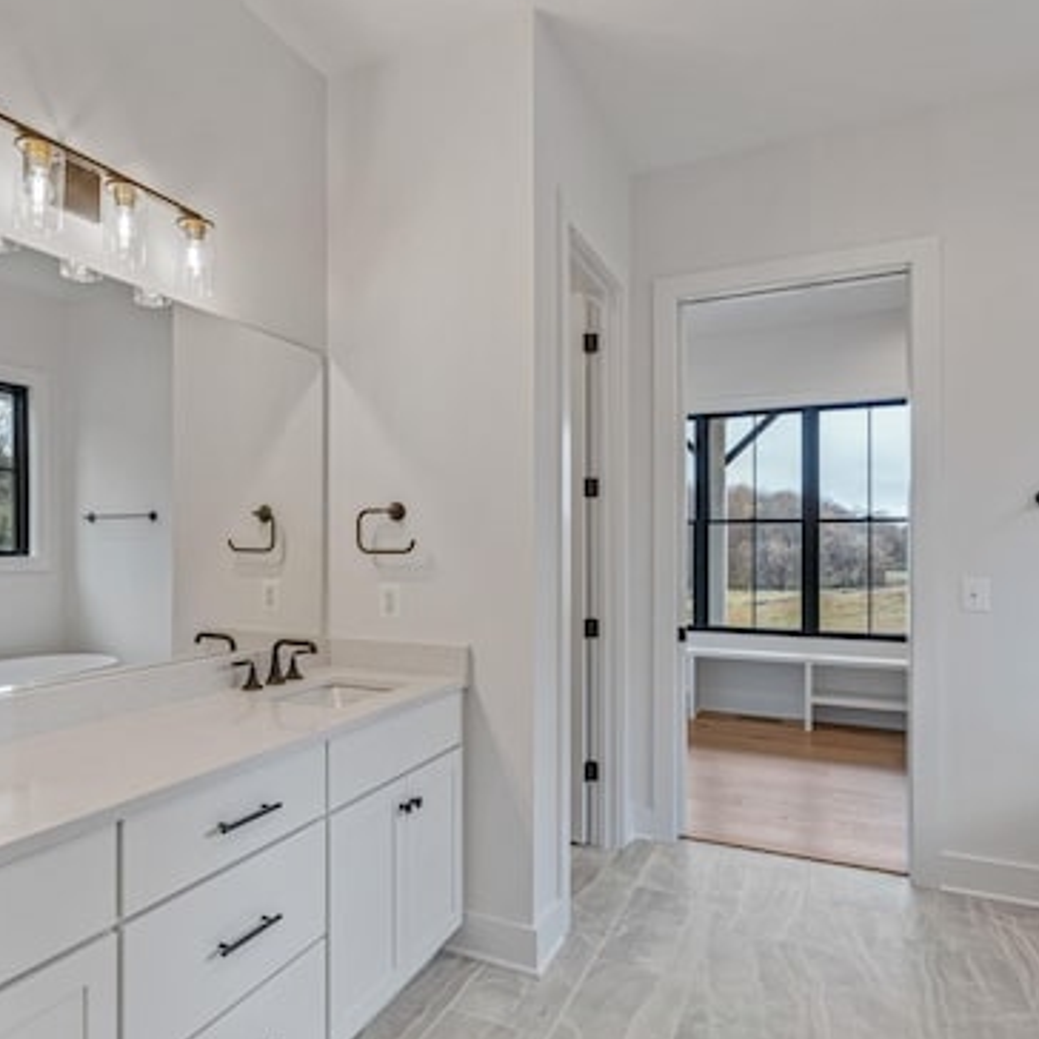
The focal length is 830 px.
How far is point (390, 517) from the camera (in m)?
2.644
